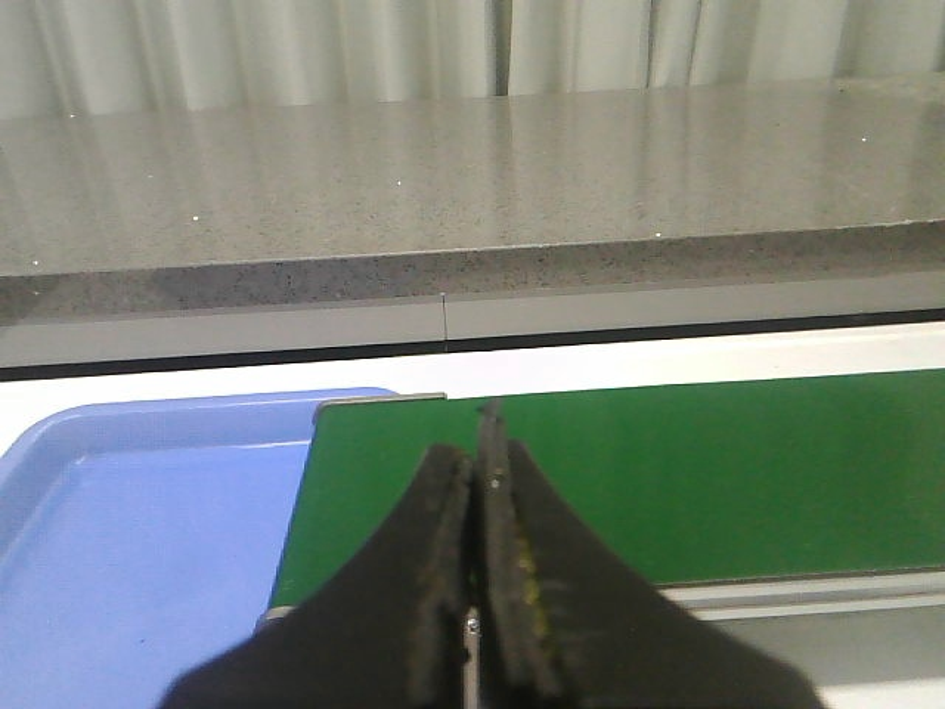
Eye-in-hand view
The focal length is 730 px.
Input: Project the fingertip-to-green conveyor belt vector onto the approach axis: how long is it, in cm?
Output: 21.5
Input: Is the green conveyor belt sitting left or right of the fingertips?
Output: right
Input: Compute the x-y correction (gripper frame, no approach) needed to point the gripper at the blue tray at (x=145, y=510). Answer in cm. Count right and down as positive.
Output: -19.9, 19.5
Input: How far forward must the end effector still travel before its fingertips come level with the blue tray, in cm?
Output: 29.1
